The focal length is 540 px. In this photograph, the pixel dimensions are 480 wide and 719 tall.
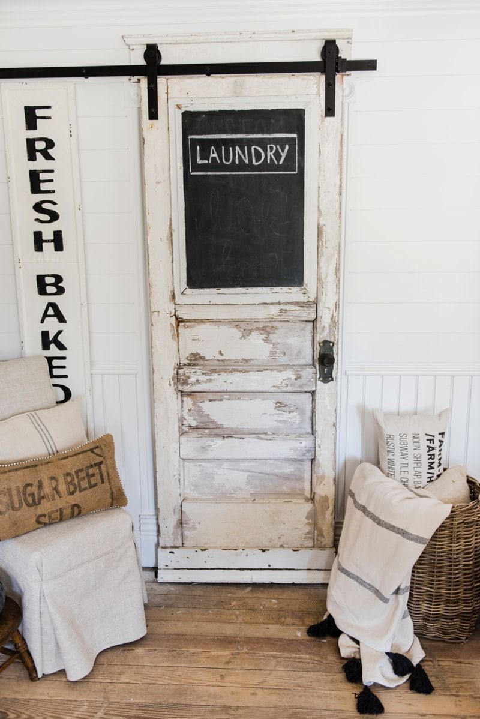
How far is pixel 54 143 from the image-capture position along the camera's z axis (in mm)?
2340

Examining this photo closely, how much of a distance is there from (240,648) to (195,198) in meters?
1.81

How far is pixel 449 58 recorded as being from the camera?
2.24m

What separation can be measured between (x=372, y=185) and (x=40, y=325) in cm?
159

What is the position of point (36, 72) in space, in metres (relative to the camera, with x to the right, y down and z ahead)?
(-0.85, -1.19, 2.26)

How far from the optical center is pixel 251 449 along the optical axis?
8.09 feet

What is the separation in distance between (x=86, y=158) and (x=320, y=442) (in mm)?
1606

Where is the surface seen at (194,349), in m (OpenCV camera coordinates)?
(-0.20, -0.04, 2.42)

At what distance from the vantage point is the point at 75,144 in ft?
7.64

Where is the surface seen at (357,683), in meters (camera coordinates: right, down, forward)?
(0.41, 1.14, 1.91)

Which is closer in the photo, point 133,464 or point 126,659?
point 126,659

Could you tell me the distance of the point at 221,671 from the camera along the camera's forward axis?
197 centimetres

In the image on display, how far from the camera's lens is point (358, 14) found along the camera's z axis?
221cm

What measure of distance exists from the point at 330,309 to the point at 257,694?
1483mm

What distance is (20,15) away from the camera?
2.25 meters

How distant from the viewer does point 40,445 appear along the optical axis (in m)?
2.12

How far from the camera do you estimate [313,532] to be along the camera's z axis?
2.51 meters

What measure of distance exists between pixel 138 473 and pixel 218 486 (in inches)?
15.7

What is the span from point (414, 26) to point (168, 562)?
8.33 ft

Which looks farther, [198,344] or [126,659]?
[198,344]
